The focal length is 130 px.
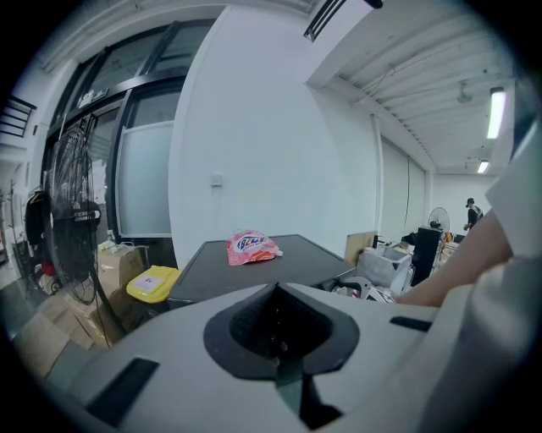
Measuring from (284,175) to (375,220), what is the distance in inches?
55.47

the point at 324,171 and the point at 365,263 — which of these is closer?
the point at 324,171

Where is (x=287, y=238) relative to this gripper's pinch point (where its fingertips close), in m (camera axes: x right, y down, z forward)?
(0.089, 0.074, 0.689)

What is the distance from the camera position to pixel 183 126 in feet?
2.497

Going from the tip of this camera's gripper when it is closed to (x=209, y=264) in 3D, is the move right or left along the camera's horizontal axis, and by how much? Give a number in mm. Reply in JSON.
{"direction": "left", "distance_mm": 252}

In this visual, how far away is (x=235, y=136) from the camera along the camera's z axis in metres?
0.887

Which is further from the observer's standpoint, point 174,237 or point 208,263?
point 174,237

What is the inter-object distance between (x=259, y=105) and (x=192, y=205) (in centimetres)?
100.6

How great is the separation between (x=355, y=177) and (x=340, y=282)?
4.326 ft

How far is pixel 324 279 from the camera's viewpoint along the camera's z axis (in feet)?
1.152

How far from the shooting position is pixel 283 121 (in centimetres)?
95.5

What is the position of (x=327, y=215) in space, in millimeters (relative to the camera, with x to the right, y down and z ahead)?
(542, -28, 1196)

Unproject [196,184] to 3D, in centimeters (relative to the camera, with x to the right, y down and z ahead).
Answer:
(-57.2, -25.4, 87.3)

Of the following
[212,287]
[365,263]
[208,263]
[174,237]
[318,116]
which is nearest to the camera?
[212,287]

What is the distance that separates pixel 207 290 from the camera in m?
0.301

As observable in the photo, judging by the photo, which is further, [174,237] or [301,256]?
[174,237]

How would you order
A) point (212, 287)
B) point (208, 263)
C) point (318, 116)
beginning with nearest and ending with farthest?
point (212, 287) → point (208, 263) → point (318, 116)

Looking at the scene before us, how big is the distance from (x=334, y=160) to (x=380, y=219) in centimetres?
108.4

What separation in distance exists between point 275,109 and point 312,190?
2.651 ft

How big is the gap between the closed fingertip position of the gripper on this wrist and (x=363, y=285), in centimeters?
33.5

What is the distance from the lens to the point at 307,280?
355mm

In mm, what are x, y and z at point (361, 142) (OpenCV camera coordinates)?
(1073, -915, 1223)

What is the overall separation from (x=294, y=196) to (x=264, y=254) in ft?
2.294

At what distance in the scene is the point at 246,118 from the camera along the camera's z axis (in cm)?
88.1

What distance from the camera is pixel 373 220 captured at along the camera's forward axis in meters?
1.436

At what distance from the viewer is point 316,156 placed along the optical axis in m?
1.080

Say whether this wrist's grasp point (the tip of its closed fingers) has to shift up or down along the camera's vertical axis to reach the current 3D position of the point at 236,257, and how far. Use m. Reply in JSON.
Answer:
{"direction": "down", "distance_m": 0.104}
